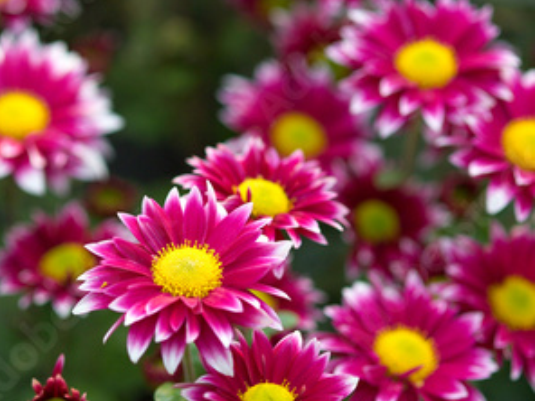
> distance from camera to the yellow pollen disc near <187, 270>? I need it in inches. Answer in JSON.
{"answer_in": 13.6}
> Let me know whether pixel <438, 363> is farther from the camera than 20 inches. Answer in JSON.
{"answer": false}
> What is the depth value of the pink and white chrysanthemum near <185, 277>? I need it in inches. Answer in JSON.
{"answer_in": 13.5}
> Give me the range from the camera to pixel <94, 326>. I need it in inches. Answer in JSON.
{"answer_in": 20.8}
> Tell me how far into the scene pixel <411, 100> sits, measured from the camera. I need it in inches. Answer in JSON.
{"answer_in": 17.1}
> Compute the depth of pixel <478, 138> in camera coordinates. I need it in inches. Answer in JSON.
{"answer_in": 16.6}
